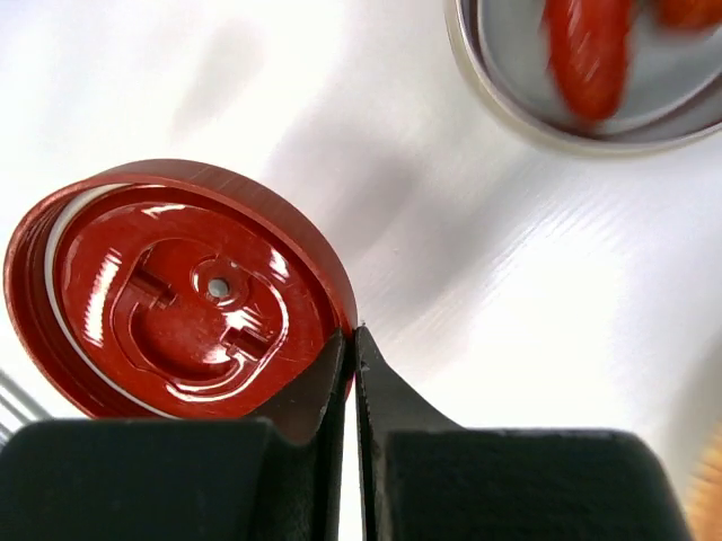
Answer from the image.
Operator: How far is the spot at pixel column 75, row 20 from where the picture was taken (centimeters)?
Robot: Approximately 26.8 cm.
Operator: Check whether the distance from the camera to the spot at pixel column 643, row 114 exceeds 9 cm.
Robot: Yes.
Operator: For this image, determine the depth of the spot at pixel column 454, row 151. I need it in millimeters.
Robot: 229 mm or so.
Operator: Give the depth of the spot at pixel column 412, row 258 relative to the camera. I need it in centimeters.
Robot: It's about 25.0 cm away.
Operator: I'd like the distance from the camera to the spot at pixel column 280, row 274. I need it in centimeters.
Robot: I'd estimate 13.9 cm.
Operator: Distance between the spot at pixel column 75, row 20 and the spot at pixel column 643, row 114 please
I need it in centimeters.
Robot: They're about 32.1 cm apart.
